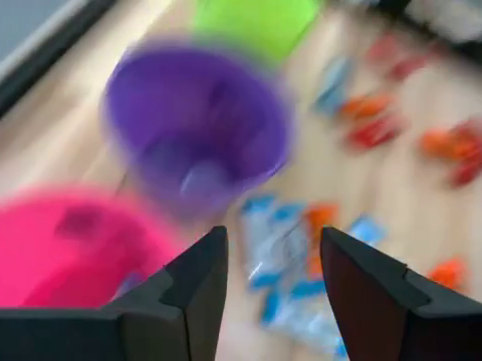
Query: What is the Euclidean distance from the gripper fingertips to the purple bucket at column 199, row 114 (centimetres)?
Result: Around 25.9 cm to the purple bucket at column 199, row 114.
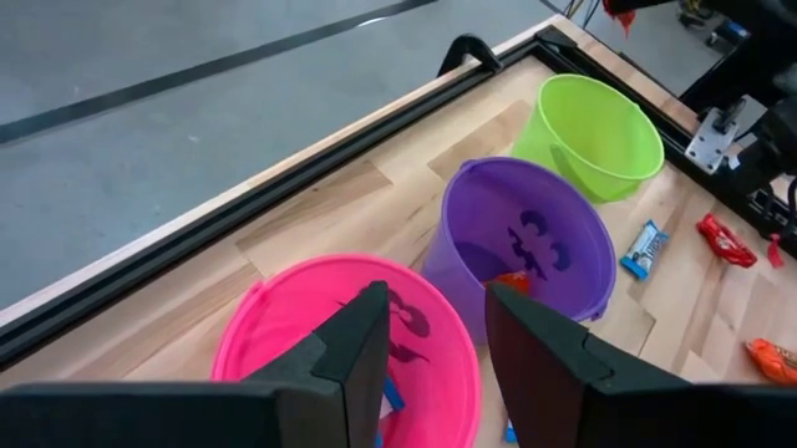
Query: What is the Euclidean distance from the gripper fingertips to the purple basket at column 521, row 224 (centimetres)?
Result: Around 30.1 cm to the purple basket at column 521, row 224.
